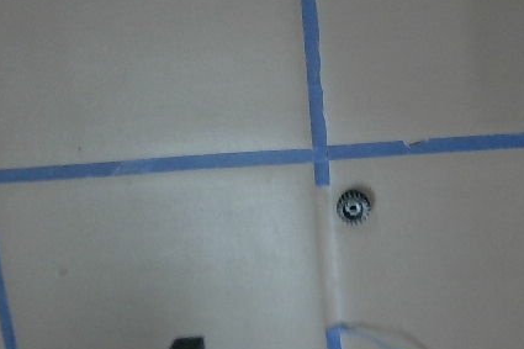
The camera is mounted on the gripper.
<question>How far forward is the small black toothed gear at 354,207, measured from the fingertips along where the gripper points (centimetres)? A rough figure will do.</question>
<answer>about 22 centimetres</answer>
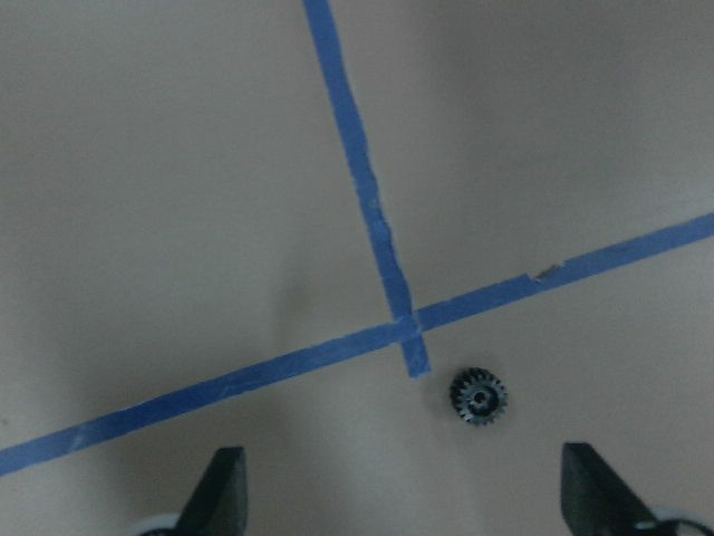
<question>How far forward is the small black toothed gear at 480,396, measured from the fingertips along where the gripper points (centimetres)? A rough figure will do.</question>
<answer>about 6 centimetres</answer>
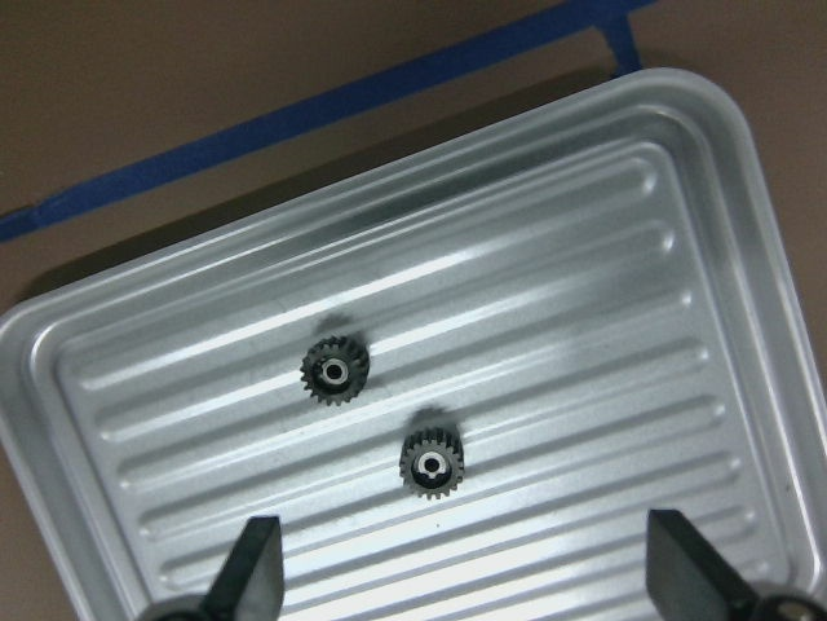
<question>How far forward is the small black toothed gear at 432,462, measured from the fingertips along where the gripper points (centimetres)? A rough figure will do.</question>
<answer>about 4 centimetres</answer>
